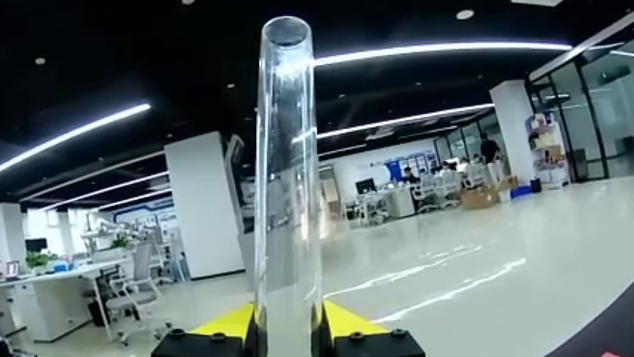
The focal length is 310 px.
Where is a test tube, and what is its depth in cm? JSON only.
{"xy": [289, 305], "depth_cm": 10.0}
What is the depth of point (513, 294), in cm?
182.0
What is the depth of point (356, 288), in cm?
298.4
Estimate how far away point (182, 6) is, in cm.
220.8
